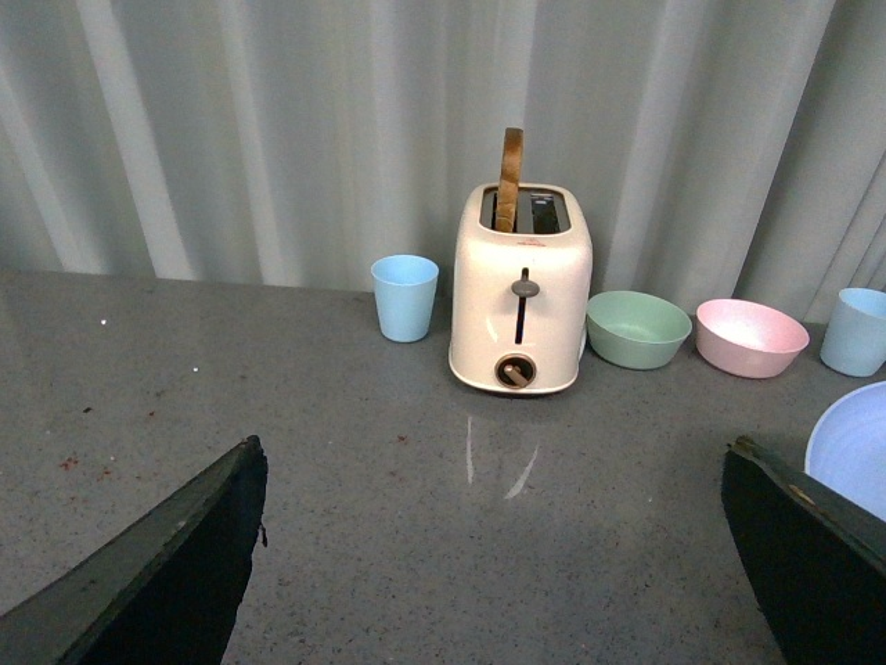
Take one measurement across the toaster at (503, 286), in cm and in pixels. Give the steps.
True span ≈ 12.7 cm
Endpoints: (453, 284), (588, 292)
Apparent span = sqrt((588 - 453)^2 + (292 - 284)^2) = 135 px
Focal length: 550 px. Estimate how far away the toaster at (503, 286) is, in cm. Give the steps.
Depth = focal length * true span / apparent span = 550 * 12.7 / 135 = 51.7 cm
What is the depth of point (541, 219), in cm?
57.3
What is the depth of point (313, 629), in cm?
35.7
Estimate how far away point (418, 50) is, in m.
0.609
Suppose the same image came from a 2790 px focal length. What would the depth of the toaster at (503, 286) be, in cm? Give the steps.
Depth = focal length * true span / apparent span = 2790 * 12.7 / 135 = 262.5 cm
